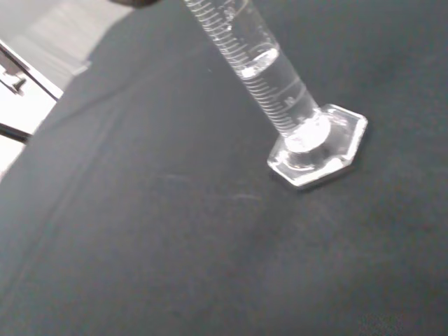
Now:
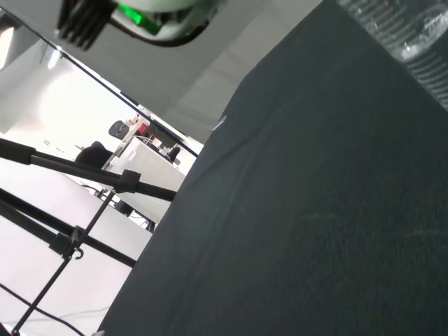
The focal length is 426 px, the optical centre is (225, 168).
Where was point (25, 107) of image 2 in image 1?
out of view
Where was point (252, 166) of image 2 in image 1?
[116, 122]
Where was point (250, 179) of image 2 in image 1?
[113, 134]
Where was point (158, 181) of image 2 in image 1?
[1, 114]
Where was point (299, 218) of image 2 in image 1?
[157, 177]
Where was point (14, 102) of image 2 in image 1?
out of view
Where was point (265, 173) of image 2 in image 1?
[129, 131]
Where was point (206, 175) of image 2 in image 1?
[67, 122]
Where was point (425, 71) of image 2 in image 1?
[255, 88]
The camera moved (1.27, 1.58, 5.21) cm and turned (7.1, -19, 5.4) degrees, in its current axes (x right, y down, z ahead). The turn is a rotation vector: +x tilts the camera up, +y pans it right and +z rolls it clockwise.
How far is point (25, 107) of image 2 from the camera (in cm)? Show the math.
Match in image 1: out of view, so can't triangulate
Depth ≈ 675.4 cm
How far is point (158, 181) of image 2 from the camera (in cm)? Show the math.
Match in image 1: (1, 114)
Lens distortion: small
Without the rotation = (1, 114) rotated by (-7.1, 19, -5.4) degrees = (159, 183)
Disparity in y = 183 − 181 = 2 px, too small to triangulate
Depth ≈ 251.4 cm
